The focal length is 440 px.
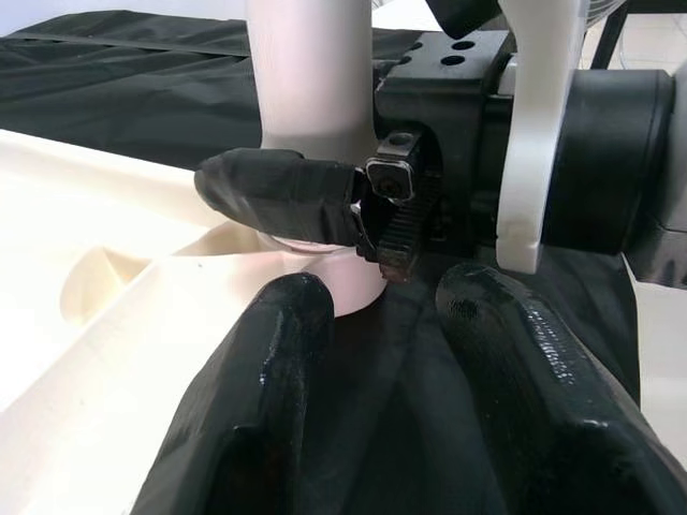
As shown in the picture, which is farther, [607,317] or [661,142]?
[607,317]

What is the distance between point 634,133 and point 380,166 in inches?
2.08

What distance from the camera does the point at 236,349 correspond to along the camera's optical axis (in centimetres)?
6.6

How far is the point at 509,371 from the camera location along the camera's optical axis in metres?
0.067

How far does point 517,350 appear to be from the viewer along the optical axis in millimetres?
67

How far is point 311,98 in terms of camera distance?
12.4cm

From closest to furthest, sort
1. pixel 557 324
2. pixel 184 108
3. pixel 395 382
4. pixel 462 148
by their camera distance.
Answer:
pixel 557 324, pixel 462 148, pixel 395 382, pixel 184 108

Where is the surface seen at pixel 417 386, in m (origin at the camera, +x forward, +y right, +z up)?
(0.160, 0.025, -0.047)

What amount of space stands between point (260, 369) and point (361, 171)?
0.183 ft

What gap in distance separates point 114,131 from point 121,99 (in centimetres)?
6.7

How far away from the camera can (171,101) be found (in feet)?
1.164

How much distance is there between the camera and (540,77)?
0.084m

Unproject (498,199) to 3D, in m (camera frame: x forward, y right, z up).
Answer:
(0.099, 0.034, 0.013)

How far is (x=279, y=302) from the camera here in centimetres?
8.7

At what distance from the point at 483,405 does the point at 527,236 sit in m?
0.038

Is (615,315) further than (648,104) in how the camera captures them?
Yes

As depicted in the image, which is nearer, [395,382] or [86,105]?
[395,382]

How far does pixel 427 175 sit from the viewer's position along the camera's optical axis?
0.350 feet

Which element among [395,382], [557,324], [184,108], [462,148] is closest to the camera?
[557,324]

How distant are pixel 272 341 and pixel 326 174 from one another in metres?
0.049

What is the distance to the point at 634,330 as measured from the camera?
0.170m

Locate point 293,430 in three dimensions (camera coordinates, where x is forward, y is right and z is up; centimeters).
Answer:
(6.4, -0.8, -2.5)

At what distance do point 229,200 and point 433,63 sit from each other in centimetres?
6.3
